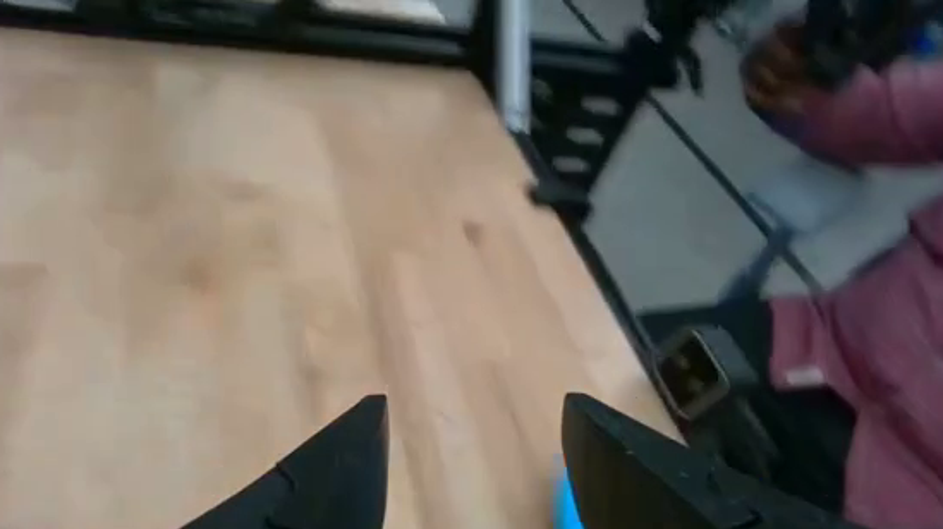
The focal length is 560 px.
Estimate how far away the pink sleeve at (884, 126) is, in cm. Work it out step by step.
Physical span ~ 9.4 cm
Edges: (882, 75), (887, 163)
Span in pixels = sqrt((887 - 882)**2 + (163 - 75)**2) = 88 px
Depth = focal length * physical span / span in pixels = 560 * 9.4 / 88 = 59.8 cm
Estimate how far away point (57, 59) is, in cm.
46.0
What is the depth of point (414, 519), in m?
0.281
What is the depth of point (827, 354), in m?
0.629
